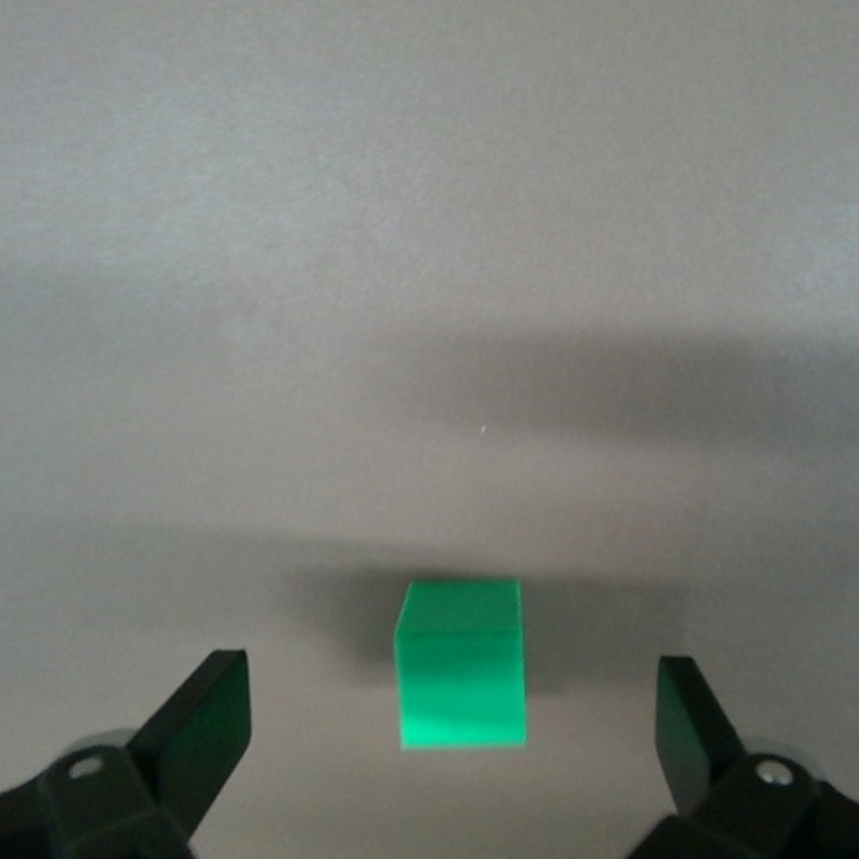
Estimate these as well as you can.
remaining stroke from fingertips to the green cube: 9 mm
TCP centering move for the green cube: 1 mm to the right, 10 mm up
